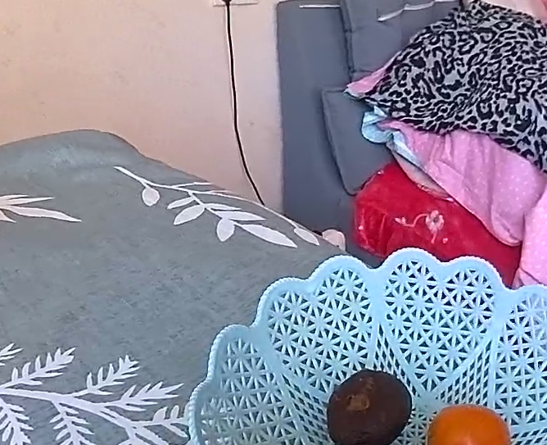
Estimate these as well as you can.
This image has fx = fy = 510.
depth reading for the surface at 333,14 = 1.6 m
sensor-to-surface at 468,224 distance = 1.3 m
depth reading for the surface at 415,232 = 1.4 m
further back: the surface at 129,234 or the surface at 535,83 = the surface at 535,83
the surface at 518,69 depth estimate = 1.3 m
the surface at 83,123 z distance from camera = 1.2 m
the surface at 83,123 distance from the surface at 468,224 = 1.0 m
